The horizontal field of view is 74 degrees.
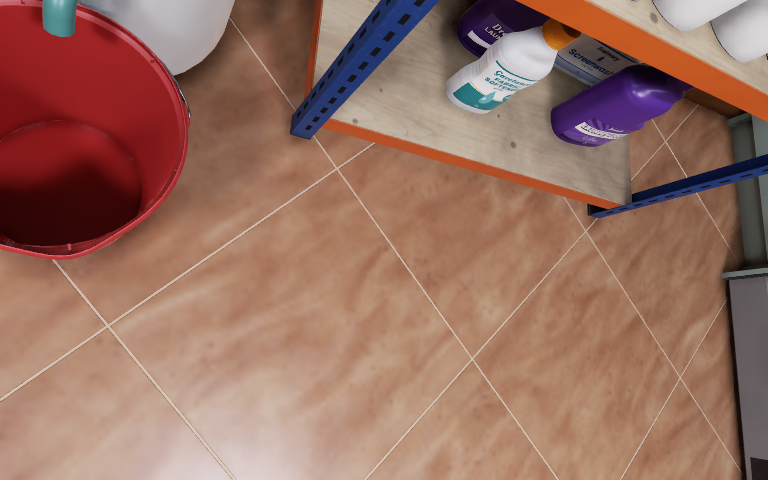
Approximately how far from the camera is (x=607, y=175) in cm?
116.9

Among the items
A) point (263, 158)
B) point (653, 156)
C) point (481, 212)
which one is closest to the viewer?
point (263, 158)

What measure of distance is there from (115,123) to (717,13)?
80.5 cm

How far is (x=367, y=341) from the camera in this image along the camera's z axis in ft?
3.054

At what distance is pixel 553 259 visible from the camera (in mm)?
1181

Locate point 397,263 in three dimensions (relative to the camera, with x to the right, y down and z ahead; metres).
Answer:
(0.026, 0.045, 0.989)

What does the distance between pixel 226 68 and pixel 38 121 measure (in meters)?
0.304

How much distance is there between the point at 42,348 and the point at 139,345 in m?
0.121

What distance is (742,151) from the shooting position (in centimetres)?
160.4

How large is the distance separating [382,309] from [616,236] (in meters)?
0.696

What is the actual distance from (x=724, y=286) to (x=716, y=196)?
0.273 metres

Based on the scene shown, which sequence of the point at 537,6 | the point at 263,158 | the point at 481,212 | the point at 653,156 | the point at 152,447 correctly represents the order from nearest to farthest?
1. the point at 537,6
2. the point at 152,447
3. the point at 263,158
4. the point at 481,212
5. the point at 653,156

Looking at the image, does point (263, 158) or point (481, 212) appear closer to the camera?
point (263, 158)

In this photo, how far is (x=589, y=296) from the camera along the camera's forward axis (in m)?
1.213

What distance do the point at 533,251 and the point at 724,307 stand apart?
714mm

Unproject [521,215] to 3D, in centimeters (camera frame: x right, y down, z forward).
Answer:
(31.2, -5.6, 116.0)

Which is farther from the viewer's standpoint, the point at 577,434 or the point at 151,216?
the point at 577,434

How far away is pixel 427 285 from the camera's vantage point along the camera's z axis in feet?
3.318

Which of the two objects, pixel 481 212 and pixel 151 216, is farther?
pixel 481 212

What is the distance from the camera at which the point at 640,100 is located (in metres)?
0.944

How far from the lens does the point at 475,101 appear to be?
3.167ft

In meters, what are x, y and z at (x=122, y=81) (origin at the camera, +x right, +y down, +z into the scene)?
(-0.336, -0.204, 0.657)

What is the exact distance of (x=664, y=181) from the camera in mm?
1431
